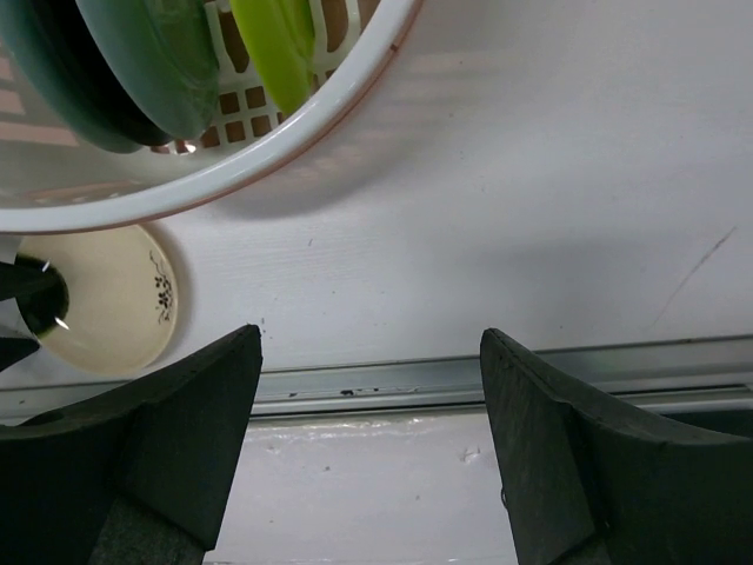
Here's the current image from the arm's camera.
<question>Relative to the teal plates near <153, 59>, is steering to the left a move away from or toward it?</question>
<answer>Toward</answer>
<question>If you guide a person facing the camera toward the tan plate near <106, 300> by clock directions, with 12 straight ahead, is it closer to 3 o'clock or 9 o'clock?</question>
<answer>3 o'clock</answer>
